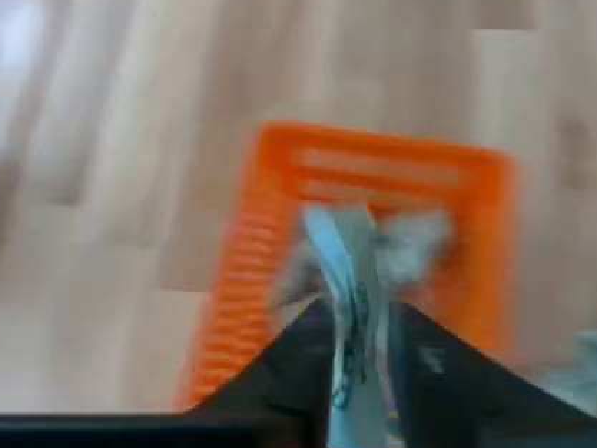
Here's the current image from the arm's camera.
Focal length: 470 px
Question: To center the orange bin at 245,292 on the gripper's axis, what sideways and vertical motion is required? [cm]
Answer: Left 4.7 cm, down 4.0 cm

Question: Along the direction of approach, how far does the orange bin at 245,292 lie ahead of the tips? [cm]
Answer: 10.0 cm

